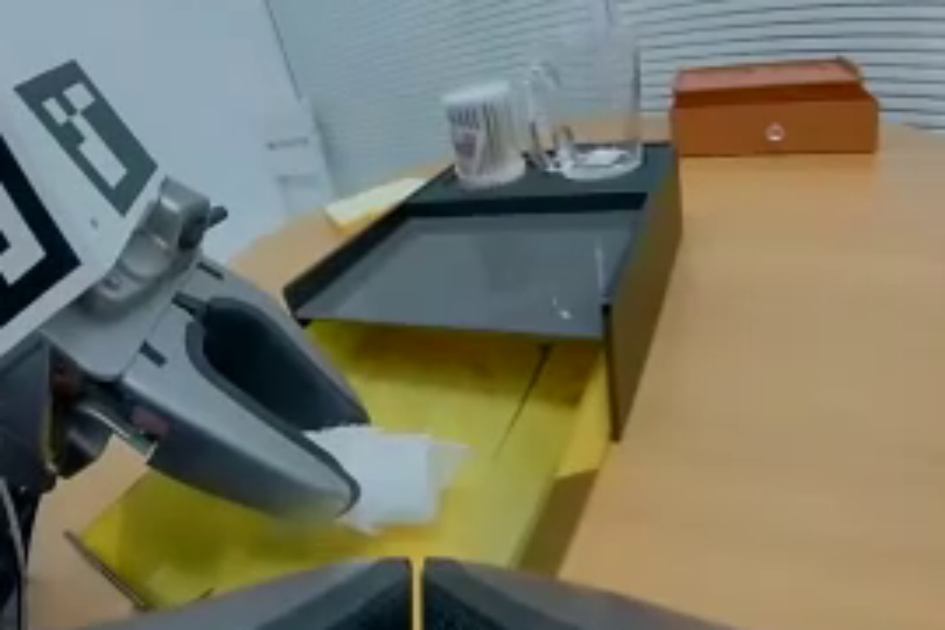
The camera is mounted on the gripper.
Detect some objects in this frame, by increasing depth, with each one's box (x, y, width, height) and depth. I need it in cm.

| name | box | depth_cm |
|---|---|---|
| black tray | [284, 144, 398, 294] | 31.0 |
| glass cup | [522, 24, 118, 154] | 33.1 |
| brown wooden box | [672, 60, 206, 98] | 49.3 |

